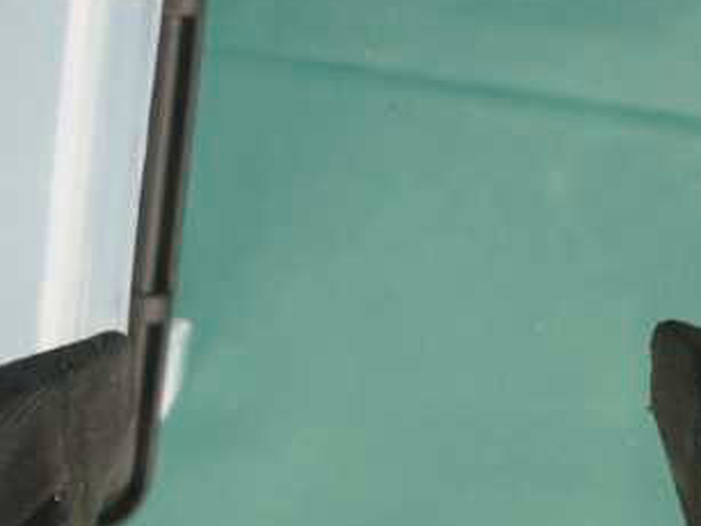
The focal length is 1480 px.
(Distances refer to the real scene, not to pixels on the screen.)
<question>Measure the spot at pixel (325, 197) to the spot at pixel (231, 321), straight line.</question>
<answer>4.2 centimetres</answer>
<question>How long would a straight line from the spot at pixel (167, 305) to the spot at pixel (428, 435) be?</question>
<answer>12.5 centimetres</answer>
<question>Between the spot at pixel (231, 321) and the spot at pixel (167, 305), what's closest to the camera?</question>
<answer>the spot at pixel (167, 305)</answer>
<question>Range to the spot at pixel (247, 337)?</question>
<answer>39.7 centimetres</answer>
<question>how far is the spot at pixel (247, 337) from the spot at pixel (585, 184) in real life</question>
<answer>9.8 centimetres</answer>
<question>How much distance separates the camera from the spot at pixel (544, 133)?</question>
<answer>37.9 centimetres</answer>
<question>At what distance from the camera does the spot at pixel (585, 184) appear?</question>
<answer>38.1 centimetres</answer>
